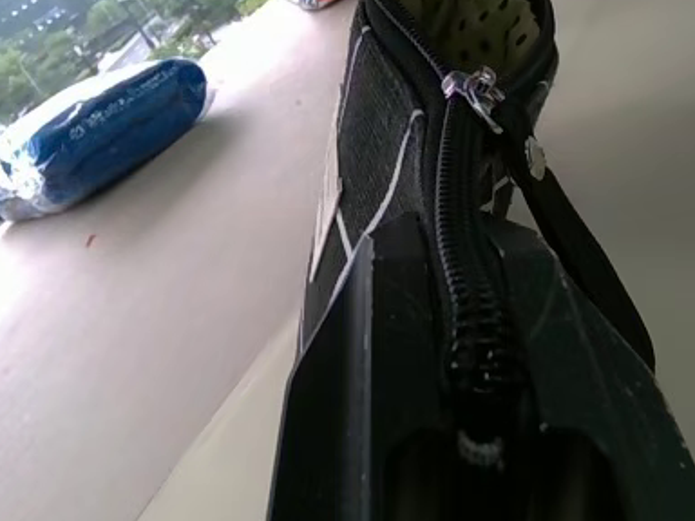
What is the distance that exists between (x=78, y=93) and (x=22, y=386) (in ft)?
0.902

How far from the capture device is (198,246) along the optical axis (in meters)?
0.351

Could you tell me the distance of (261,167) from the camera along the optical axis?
39.6 centimetres

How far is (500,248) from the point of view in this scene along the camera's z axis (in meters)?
0.078

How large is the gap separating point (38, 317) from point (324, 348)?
35.6 cm

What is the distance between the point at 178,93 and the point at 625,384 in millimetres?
489

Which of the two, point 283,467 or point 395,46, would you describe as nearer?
point 283,467

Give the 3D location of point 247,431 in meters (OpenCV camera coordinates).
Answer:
(-0.031, 0.053, 0.229)

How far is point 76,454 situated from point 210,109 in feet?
1.128

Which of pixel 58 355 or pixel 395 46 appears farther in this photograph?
pixel 58 355

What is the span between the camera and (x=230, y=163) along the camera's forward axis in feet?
1.408

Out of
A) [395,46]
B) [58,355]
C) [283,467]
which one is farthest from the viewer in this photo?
[58,355]

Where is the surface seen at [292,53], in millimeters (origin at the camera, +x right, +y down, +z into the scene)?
(-44, -165, 563)

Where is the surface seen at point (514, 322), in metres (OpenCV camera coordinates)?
(0.016, 0.006, 0.068)

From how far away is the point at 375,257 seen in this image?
0.247 feet

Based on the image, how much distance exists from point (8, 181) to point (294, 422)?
520mm

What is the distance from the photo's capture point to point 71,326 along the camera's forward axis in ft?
1.165

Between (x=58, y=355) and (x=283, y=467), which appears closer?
(x=283, y=467)

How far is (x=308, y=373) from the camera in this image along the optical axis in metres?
0.069

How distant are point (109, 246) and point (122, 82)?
139 millimetres

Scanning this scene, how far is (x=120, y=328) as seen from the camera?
1.066 ft

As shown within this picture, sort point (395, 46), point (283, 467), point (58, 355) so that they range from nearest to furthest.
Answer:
point (283, 467), point (395, 46), point (58, 355)

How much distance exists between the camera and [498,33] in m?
0.147
